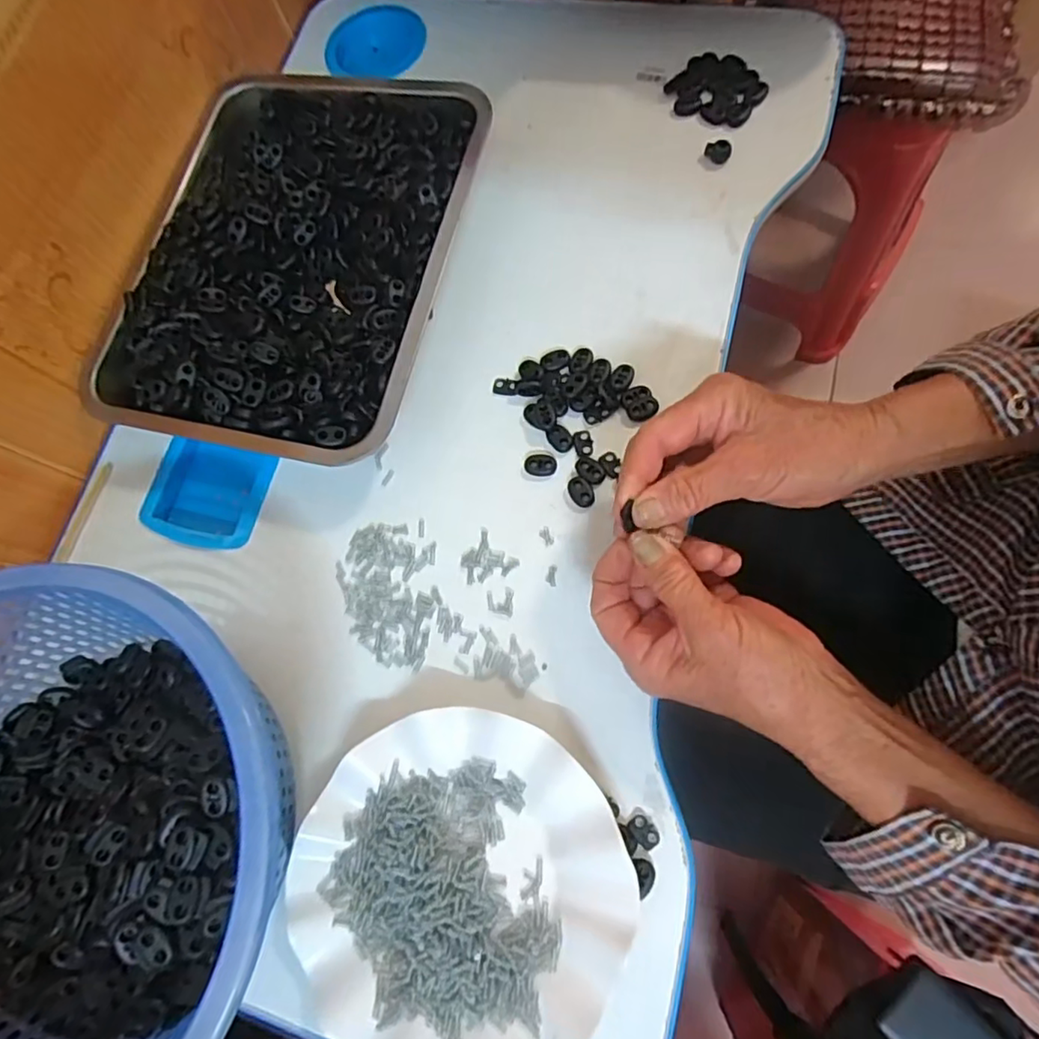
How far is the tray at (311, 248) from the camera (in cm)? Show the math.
Opposite edges: (346, 79), (228, 446)
Real size ~ 28.9 cm
Size in the image = sqrt((346 - 228)**2 + (446 - 79)**2) = 386 px
Focal length ~ 600 px
Depth = focal length * real size / size in the image = 600 * 28.9 / 386 = 44.9 cm
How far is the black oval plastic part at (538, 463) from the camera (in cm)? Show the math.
Opposite edges: (523, 464), (557, 464)
Real size ~ 2.3 cm
Size in the image = 557 - 523 = 34 px
Depth = focal length * real size / size in the image = 600 * 2.3 / 34 = 40.6 cm
